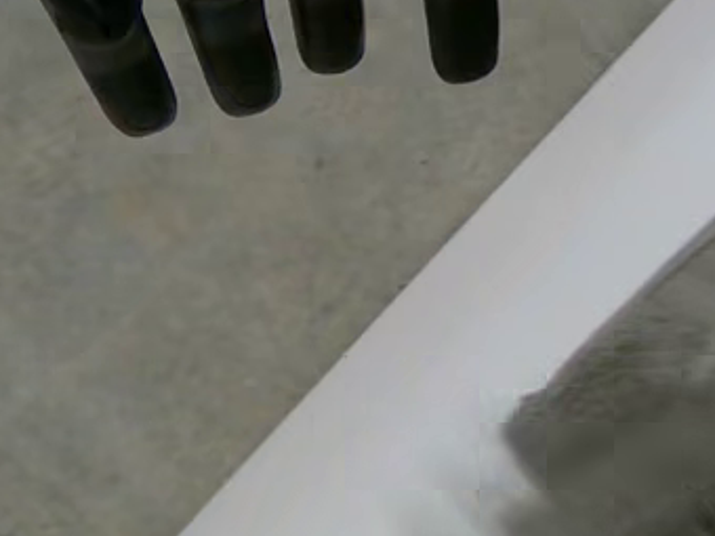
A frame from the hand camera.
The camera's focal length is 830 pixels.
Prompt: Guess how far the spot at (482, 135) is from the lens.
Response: roughly 0.580 m

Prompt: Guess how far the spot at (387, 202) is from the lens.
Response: roughly 0.571 m

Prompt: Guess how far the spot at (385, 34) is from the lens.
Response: roughly 0.563 m

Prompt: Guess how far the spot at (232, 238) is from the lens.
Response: roughly 0.553 m

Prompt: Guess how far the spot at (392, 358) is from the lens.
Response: roughly 0.492 m

